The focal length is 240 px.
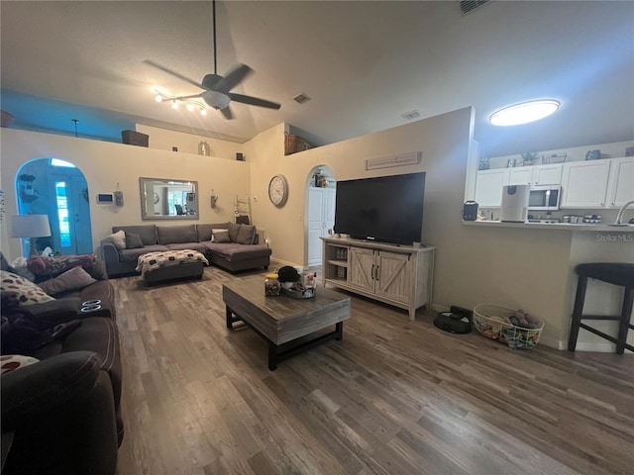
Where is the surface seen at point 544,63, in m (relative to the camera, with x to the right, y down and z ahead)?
(2.53, -1.94, 2.64)

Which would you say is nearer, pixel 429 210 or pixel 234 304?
pixel 234 304

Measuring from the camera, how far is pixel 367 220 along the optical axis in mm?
3354

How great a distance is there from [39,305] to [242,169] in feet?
17.9

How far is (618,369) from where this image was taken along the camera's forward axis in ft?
6.31

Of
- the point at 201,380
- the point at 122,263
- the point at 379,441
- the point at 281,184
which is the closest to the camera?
the point at 379,441

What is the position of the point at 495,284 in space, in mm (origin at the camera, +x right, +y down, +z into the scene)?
(1960, 516, 2598)

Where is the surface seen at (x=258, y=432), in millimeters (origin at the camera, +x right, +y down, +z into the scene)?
(-337, 1119, 1354)

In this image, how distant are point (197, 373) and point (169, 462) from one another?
68 cm

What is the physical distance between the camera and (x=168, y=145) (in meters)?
5.74

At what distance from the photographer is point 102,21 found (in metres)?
2.50

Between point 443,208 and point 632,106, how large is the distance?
2803 millimetres

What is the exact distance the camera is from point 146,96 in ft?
13.5

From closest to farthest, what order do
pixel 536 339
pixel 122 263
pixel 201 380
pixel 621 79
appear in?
1. pixel 201 380
2. pixel 536 339
3. pixel 621 79
4. pixel 122 263

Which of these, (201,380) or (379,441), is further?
(201,380)

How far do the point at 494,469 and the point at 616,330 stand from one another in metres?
2.09

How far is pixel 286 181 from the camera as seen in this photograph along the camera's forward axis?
532 centimetres

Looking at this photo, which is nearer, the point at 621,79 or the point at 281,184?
the point at 621,79

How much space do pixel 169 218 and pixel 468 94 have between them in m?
6.28

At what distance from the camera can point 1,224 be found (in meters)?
2.99

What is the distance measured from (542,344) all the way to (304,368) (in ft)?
7.61

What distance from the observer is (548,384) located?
1768mm

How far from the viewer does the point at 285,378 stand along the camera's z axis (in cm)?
180
